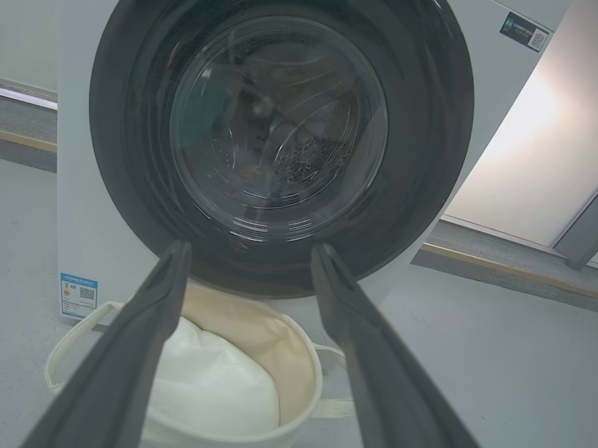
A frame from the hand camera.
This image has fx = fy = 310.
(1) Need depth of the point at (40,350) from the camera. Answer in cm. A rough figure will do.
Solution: 52cm
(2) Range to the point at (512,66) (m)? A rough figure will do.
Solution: 0.43m
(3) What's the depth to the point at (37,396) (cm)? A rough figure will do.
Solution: 46cm
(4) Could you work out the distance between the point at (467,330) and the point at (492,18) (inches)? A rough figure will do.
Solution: 39in
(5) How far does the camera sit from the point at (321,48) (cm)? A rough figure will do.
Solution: 39cm
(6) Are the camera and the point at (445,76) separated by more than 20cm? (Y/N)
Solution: Y
